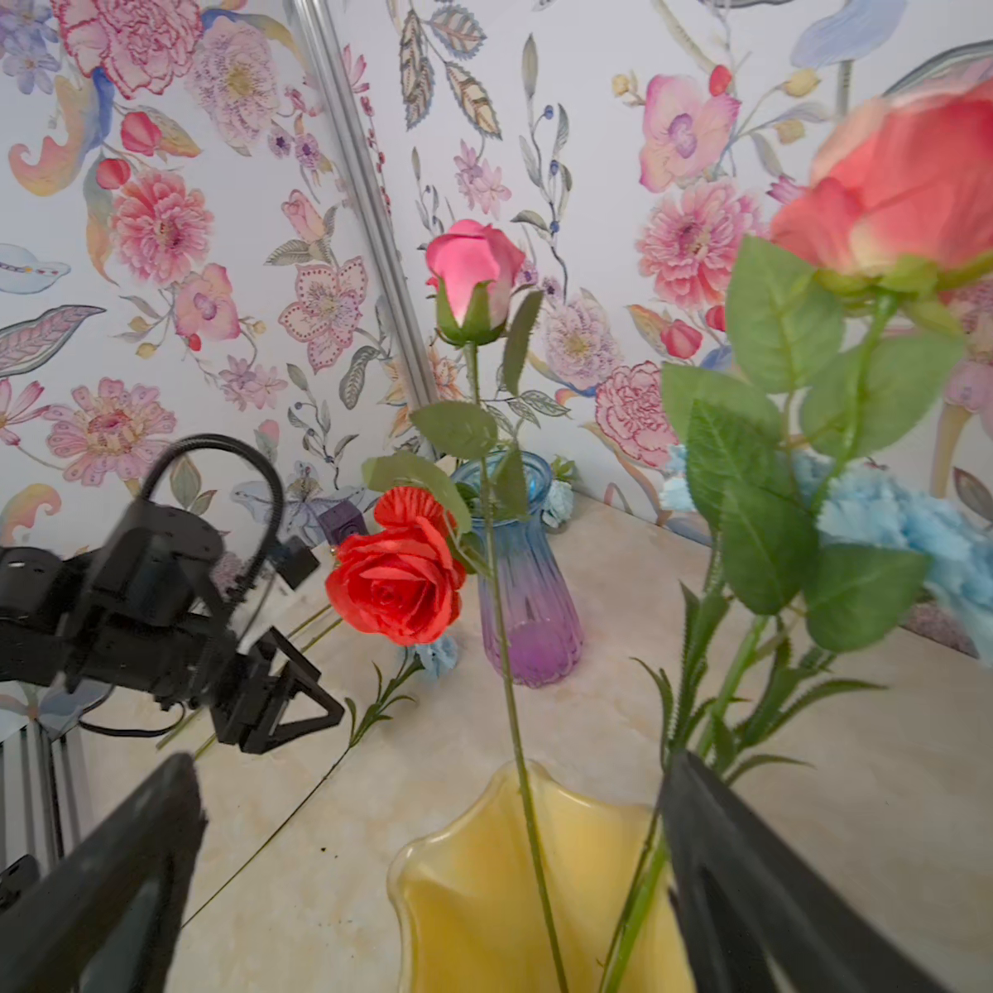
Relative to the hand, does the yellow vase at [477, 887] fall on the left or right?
right
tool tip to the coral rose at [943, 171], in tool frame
15.3 cm to the right, 9.0 cm up, 12.6 cm forward
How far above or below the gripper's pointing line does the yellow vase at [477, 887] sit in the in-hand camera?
20.2 cm down
